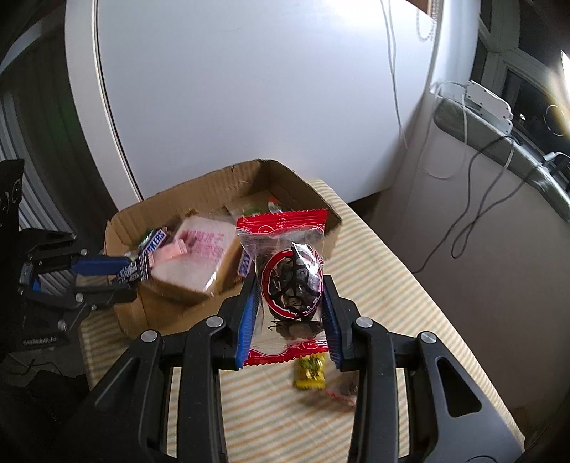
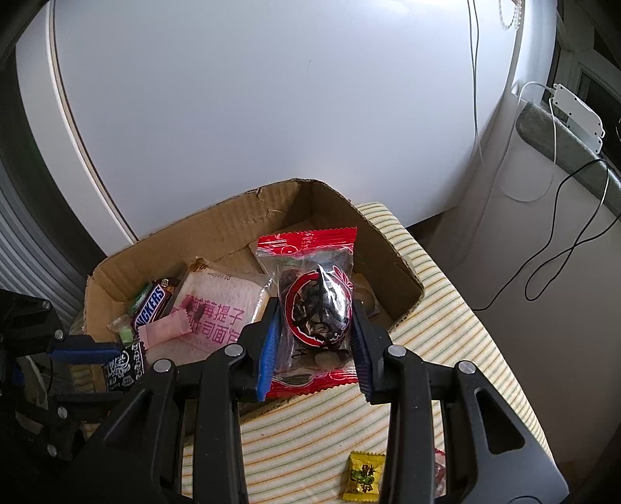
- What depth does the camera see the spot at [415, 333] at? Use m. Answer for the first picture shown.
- It's 0.203m away.
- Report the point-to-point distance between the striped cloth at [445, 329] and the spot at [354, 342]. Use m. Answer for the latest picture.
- Roughly 0.158m in a straight line.
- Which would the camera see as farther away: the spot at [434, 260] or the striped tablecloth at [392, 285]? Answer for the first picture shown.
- the spot at [434, 260]
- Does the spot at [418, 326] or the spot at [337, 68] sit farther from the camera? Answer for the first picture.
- The spot at [337, 68] lies farther out.
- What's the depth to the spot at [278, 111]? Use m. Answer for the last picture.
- The camera is 0.190m from the spot at [278, 111].
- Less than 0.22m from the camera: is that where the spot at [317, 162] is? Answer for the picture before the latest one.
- no
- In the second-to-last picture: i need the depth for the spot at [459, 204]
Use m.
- Roughly 0.411m from the viewpoint.
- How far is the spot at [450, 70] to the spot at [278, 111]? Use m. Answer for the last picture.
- About 0.244m.
